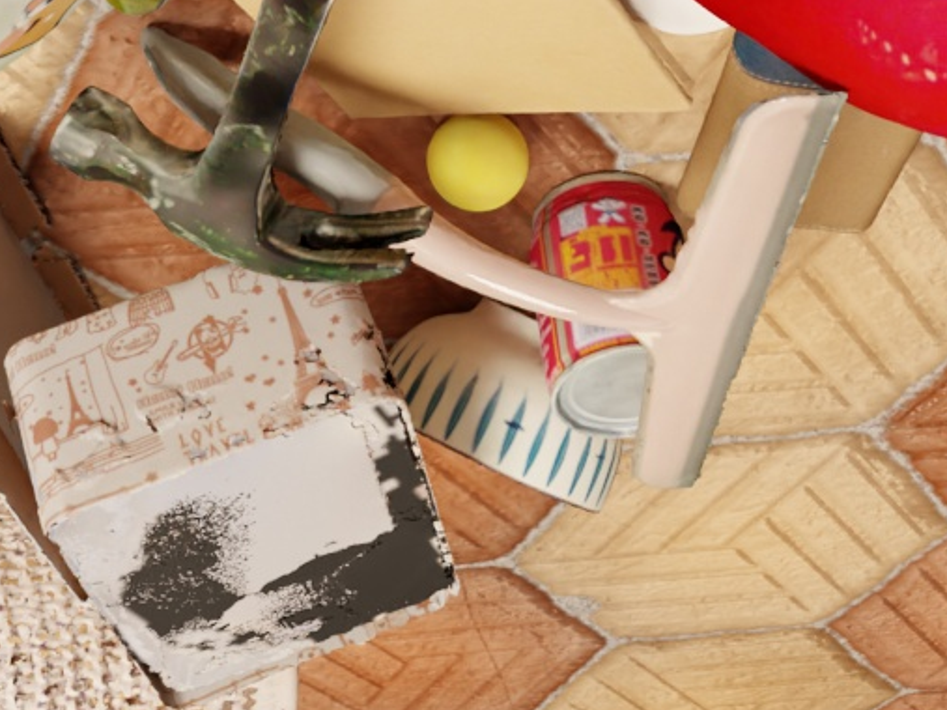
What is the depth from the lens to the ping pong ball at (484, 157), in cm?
67.6
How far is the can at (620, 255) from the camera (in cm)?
71.0
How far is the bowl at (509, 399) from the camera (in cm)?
76.2
